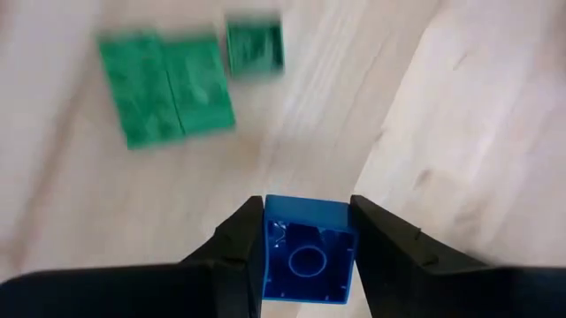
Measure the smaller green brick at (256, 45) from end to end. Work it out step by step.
Real size: about 3.2 cm
Opposite edges: (226, 48), (281, 43)
Size in the image = sqrt((281 - 226)^2 + (48 - 43)^2) = 55 px
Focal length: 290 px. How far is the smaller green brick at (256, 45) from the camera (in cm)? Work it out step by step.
Depth = focal length * real size / size in the image = 290 * 3.2 / 55 = 16.9 cm
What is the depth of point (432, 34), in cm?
20.5
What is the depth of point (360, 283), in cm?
23.0
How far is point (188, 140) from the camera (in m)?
0.187
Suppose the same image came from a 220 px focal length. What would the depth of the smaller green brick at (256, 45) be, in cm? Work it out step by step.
Depth = focal length * real size / size in the image = 220 * 3.2 / 55 = 12.8 cm
